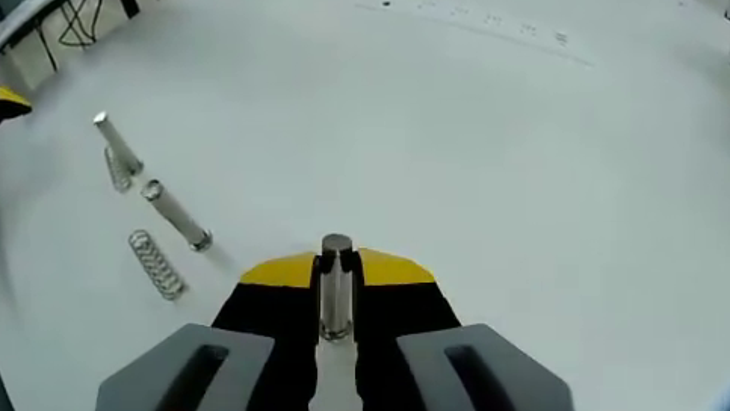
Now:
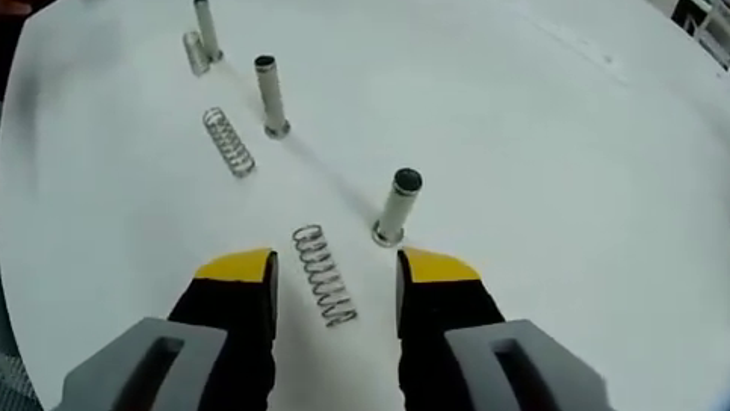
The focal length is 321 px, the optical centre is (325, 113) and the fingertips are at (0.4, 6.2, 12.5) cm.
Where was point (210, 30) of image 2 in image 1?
[121, 145]
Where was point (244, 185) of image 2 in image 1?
[178, 305]
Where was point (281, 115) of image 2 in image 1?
[197, 229]
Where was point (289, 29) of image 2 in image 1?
[217, 108]
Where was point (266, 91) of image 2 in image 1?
[169, 214]
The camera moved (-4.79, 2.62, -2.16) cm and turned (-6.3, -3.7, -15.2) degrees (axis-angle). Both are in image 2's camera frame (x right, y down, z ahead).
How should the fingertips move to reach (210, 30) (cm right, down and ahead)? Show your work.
Same point in image 1: (121, 145)
Lens distortion: too large to triangulate
Depth by eye ≈ 23.9 cm
Right of the camera ≈ -9.2 cm
Down from the camera ≈ -6.6 cm
Offset = (right, down, depth) − fingertips = (-9.2, -6.6, 23.9) − (0.4, 6.2, 12.5) = (-9.6, -12.8, 11.4) cm
Would the fingertips close on that exact spot? no
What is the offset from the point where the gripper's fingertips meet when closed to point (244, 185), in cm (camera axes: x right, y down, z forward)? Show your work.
Same point in image 1: (178, 305)
Lens distortion: too large to triangulate
Depth by eye ≈ 17.7 cm
Right of the camera ≈ -4.7 cm
Down from the camera ≈ 4.1 cm
Offset = (right, down, depth) − fingertips = (-4.7, 4.1, 17.7) − (0.4, 6.2, 12.5) = (-5.1, -2.1, 5.2) cm
Would the fingertips close on that exact spot? no
